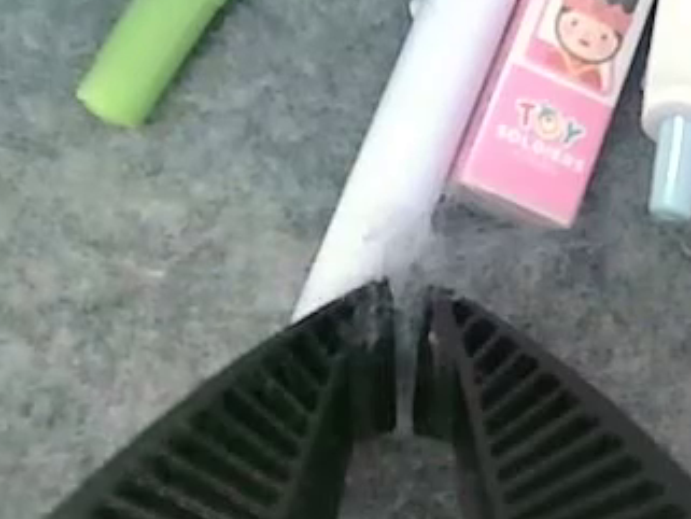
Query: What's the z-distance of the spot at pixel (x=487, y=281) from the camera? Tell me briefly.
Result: 138 mm or so.
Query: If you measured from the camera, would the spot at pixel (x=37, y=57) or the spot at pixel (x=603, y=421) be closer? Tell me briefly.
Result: The spot at pixel (x=603, y=421) is closest.
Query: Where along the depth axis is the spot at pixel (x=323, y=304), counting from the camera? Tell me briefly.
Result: That's 134 mm.
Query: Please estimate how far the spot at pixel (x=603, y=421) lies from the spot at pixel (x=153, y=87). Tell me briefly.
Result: That's roughly 72 mm.
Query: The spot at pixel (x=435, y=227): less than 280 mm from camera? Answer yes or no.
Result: Yes
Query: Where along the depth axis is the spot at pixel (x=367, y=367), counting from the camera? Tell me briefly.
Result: About 118 mm from the camera.
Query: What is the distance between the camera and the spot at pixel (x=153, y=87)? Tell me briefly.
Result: Somewhere near 131 mm.
